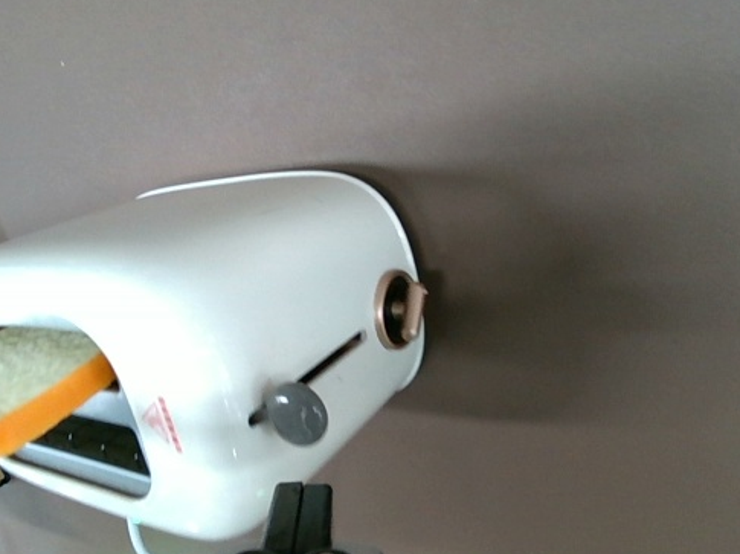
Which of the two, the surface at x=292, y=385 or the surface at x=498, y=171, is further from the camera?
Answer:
I think the surface at x=498, y=171.
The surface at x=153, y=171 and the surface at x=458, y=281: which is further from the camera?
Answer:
The farther one is the surface at x=153, y=171.
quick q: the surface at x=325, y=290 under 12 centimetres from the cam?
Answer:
No
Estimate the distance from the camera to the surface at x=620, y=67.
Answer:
Around 25 centimetres.
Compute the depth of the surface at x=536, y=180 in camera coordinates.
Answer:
The depth is 28 centimetres.
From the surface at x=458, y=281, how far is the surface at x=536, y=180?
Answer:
About 7 centimetres.
